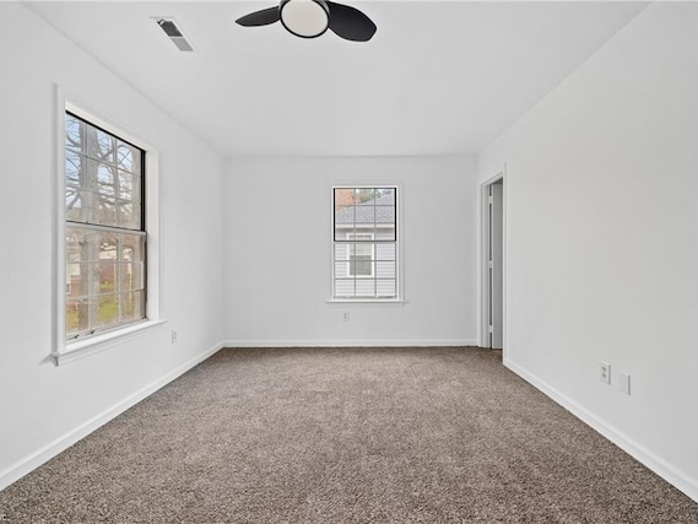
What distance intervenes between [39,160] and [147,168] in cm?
137

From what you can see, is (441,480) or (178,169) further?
(178,169)

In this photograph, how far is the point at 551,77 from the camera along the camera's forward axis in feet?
9.91

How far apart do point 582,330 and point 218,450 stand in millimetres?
2510

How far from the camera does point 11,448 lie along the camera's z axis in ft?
6.95

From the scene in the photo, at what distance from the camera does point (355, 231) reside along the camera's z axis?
5433mm

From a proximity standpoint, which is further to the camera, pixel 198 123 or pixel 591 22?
pixel 198 123

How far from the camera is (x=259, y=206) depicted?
5352 mm

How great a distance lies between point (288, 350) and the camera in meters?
5.15

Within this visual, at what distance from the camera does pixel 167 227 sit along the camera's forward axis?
3865 mm

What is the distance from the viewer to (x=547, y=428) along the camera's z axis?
2.68 meters

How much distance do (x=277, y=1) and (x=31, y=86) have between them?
142 cm

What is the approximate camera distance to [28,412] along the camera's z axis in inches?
87.8

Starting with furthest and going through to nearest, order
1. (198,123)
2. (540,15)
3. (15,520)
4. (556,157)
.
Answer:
1. (198,123)
2. (556,157)
3. (540,15)
4. (15,520)

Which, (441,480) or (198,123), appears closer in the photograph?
(441,480)

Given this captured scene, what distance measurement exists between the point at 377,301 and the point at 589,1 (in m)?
3.81

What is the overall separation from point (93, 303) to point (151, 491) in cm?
153

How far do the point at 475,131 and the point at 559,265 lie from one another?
6.02ft

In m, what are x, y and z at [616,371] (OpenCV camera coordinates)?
(1.63, 0.66, 2.47)

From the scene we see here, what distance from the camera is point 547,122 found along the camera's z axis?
3325mm

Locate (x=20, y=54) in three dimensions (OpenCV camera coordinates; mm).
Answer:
(-1742, -1099, 2206)

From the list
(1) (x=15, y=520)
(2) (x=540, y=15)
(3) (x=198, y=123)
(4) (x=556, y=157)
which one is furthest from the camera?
(3) (x=198, y=123)

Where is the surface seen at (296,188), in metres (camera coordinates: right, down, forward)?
(-0.68, -0.96, 5.35)
